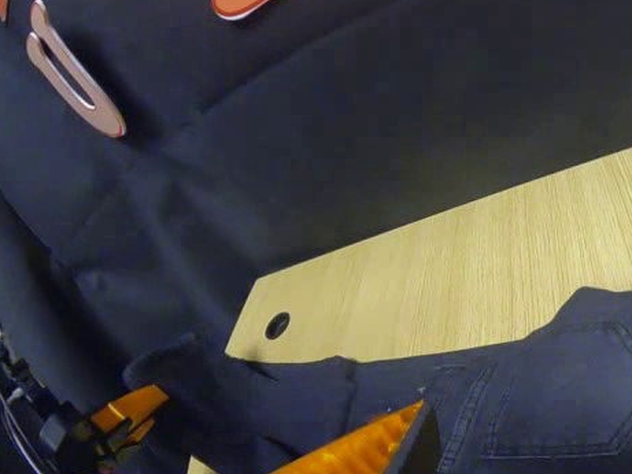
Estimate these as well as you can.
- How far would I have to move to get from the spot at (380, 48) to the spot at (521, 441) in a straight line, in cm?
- 42.1 cm
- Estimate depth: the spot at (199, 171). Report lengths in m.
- 0.679 m
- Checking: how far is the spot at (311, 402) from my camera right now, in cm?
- 46.8 cm
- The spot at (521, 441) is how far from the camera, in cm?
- 23.5 cm
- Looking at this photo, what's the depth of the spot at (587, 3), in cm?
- 29.7 cm
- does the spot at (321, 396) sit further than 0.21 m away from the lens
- yes
